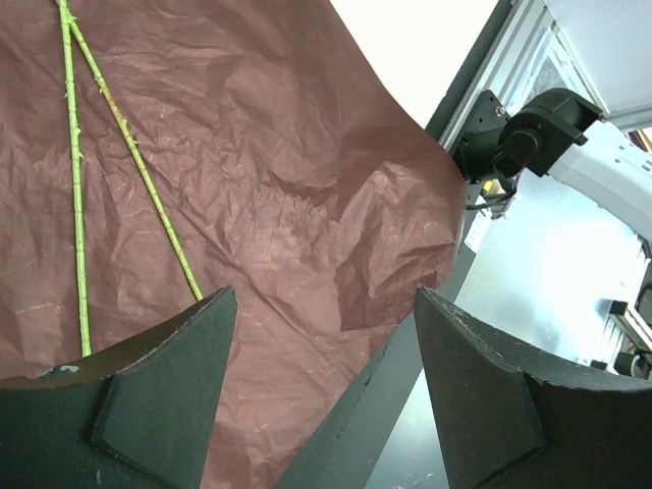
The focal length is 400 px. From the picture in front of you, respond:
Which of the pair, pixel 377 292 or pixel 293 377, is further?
pixel 377 292

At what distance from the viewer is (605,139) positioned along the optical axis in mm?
397

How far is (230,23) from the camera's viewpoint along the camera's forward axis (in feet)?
1.193

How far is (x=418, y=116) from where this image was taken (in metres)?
0.480

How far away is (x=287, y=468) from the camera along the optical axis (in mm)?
404

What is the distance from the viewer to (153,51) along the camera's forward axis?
33.2cm

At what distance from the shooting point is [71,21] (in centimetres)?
30.3

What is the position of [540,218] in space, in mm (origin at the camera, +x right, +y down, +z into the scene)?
(324, -50, 609)

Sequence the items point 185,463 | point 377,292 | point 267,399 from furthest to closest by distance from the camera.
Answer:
1. point 377,292
2. point 267,399
3. point 185,463

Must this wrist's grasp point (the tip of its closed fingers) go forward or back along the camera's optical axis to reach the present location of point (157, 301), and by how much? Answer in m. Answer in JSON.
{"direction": "forward", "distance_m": 0.191}

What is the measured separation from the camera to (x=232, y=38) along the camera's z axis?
365 mm

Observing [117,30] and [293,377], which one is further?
[293,377]

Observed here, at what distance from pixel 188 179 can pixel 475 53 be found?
416 mm

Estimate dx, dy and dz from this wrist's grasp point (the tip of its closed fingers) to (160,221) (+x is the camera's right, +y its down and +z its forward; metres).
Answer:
(-0.142, -0.042, 0.190)

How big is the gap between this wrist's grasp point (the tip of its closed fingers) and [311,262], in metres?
0.261

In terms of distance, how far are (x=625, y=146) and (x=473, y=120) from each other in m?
0.172

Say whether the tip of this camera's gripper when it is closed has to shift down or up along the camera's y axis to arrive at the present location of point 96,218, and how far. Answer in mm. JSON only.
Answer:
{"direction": "up", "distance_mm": 43}

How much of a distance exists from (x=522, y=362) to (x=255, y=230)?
0.323 metres

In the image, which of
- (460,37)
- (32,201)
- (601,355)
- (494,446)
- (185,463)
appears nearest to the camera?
(494,446)

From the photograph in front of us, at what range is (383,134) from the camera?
440mm

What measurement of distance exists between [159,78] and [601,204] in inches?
17.22

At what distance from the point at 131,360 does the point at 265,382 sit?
32.0cm

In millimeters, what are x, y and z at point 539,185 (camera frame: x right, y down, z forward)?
(320, -99, 604)

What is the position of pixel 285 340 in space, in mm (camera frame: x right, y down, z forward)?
(-43, 89, 398)

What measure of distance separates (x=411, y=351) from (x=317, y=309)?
0.147 metres

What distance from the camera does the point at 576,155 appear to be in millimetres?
392

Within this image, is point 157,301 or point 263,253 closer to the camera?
point 157,301
